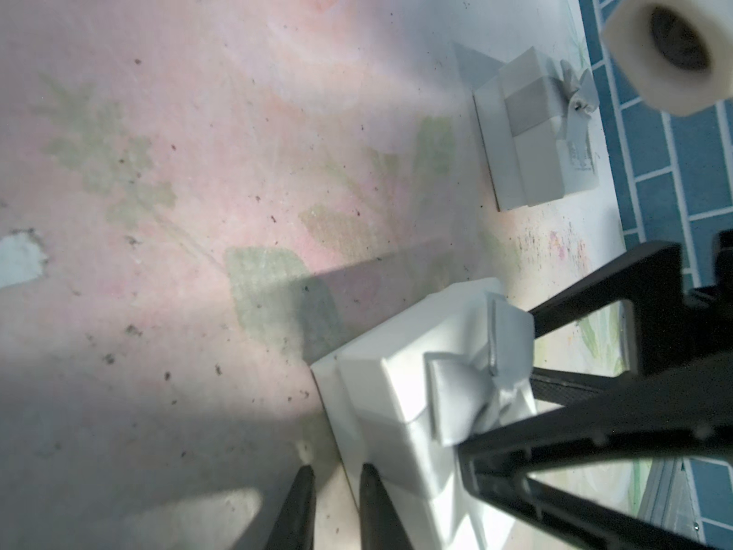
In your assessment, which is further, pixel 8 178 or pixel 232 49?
pixel 232 49

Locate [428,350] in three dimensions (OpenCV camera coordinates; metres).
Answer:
(0.016, 0.020, 0.086)

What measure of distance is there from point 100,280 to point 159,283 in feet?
0.04

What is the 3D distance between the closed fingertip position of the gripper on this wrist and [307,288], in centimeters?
5.4

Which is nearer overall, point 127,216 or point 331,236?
point 127,216

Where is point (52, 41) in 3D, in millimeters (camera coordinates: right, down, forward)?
(-71, -50, 66)

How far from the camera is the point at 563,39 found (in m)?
0.34

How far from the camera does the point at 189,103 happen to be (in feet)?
0.28

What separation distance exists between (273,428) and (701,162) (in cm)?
55.4

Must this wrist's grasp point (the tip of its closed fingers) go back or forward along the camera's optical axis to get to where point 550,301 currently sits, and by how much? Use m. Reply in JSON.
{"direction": "forward", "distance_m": 0.037}

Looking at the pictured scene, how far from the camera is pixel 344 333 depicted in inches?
4.24

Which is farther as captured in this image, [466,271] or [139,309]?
[466,271]

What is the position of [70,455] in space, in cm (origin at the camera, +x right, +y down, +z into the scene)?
(-6.2, 3.5, 5.6)

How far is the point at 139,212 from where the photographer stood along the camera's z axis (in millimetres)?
72

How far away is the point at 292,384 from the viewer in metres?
0.09

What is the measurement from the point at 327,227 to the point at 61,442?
0.285 ft

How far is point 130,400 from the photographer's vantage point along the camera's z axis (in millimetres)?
65

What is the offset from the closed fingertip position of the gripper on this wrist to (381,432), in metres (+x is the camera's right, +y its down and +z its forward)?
(0.013, -0.016, -0.009)

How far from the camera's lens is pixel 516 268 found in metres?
0.21

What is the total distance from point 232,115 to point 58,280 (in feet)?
0.20

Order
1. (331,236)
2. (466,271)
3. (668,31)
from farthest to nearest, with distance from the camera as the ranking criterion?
(466,271) → (331,236) → (668,31)

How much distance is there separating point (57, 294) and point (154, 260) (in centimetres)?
2.0

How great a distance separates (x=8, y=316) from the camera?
2.13 inches

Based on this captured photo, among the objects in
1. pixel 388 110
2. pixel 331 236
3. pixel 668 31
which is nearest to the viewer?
pixel 668 31

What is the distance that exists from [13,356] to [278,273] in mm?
61

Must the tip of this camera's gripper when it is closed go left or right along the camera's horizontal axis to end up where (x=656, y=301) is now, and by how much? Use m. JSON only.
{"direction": "right", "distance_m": 0.102}

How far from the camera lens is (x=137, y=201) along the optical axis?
7.2 centimetres
